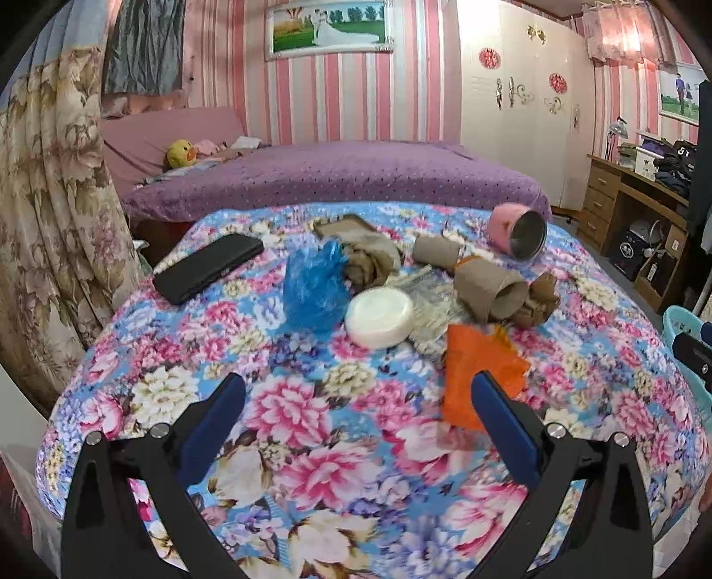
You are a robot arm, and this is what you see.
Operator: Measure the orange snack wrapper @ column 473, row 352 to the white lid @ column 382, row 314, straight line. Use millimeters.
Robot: The vector from the orange snack wrapper @ column 473, row 352 to the white lid @ column 382, row 314 has a length of 82 mm.
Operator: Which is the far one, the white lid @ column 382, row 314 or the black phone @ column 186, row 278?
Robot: Between the white lid @ column 382, row 314 and the black phone @ column 186, row 278, the greater distance from the camera belongs to the black phone.
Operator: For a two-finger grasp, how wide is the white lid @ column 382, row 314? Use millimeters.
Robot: To fit around the white lid @ column 382, row 314, the fingers should spread 57 mm.
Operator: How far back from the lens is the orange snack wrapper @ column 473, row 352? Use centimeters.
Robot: Along the camera's viewing axis, the orange snack wrapper @ column 473, row 352 is 17.1 cm out.
